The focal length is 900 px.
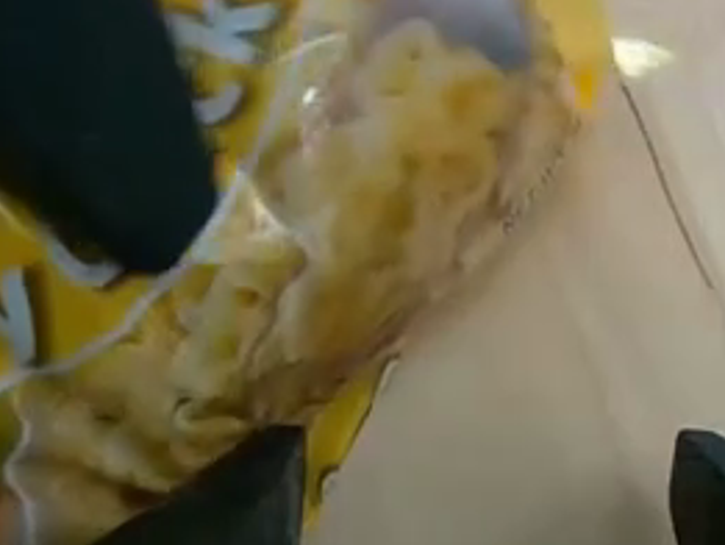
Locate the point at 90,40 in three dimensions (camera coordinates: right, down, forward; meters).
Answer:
(-0.020, -0.017, 0.069)

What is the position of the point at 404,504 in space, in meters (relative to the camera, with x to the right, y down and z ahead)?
(0.005, 0.028, 0.109)

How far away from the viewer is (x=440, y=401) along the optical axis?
0.378 ft

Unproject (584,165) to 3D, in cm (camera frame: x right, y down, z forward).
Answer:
(3.3, -1.6, 13.1)

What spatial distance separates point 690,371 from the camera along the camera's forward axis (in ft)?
0.385

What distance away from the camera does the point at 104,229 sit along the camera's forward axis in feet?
0.268

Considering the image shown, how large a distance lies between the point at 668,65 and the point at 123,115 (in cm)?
9.5

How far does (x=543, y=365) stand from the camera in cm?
11.7

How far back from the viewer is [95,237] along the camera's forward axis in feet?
0.271

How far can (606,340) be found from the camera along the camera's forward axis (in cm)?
11.9

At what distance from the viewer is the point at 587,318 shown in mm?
121

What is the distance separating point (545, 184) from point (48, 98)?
0.078 meters

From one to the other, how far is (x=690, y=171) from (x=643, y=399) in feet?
0.121

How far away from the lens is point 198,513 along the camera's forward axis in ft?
0.265

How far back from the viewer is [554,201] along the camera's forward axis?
0.128 meters
